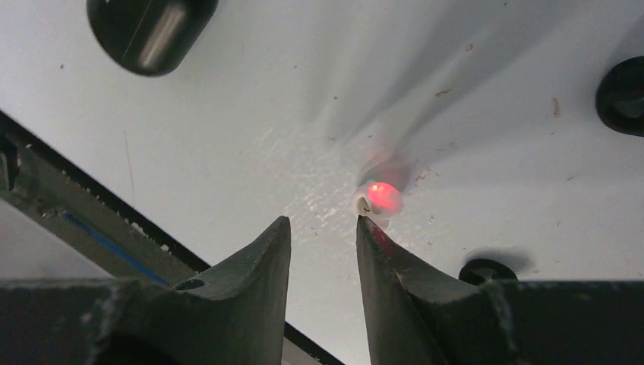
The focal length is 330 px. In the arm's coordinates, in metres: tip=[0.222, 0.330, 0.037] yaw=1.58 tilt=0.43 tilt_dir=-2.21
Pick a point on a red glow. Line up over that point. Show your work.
Red glow: pixel (383, 194)
Where the gripper would land: (339, 191)
Offset right in the picture ≈ 0.022 m
Offset up in the picture ≈ 0.006 m
Picture right, in the arm's axes = (cos(yaw), sin(yaw)) = (cos(1.58), sin(1.58)) = (-0.009, 1.000)
Picture up, in the arm's axes = (-sin(yaw), cos(yaw)) = (-1.000, -0.009)
Move = offset right × picture right + offset up × picture up = 0.022 × (-0.009, 1.000) + 0.006 × (-1.000, -0.009) = (-0.006, 0.022) m
New position = tip + move = (0.222, 0.330) + (-0.006, 0.022) = (0.216, 0.352) m
Distance to move = √((-0.006)² + 0.022²) = 0.023 m
Lined up to begin with (within 0.02 m)? 0.023 ≥ 0.02, so no
